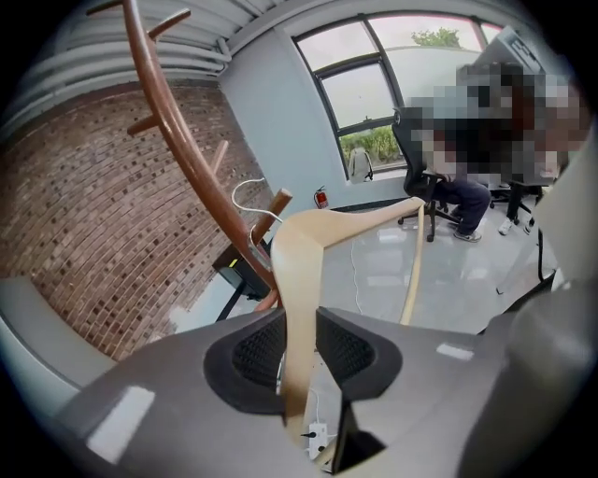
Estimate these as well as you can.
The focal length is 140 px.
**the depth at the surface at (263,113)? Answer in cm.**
141.9cm

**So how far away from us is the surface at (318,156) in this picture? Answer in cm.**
162.6cm

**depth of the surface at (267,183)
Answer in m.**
2.072m

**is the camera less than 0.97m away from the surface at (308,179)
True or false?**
false

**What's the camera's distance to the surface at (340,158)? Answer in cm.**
165.5cm

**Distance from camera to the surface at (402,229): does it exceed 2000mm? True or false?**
false

